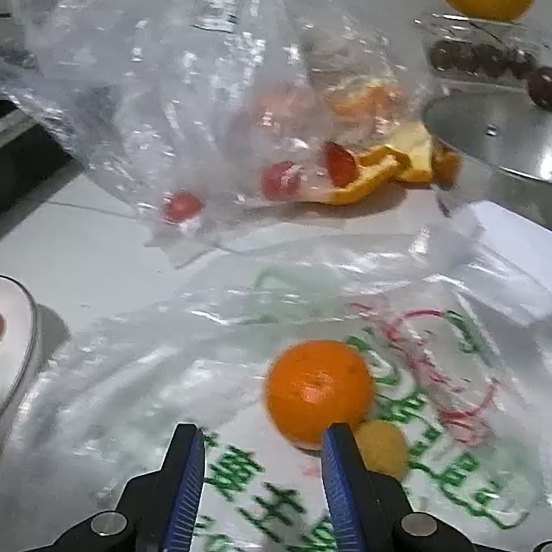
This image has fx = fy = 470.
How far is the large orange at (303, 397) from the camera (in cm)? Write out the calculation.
Actual span: about 4.1 cm
Edges: (271, 417), (363, 361)
Span in the image = sqrt((363 - 271)^2 + (417 - 361)^2) = 108 px
Depth = focal length * actual span / span in the image = 470 * 4.1 / 108 = 17.8 cm
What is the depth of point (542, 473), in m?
0.144
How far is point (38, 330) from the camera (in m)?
0.223
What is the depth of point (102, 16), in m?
0.255
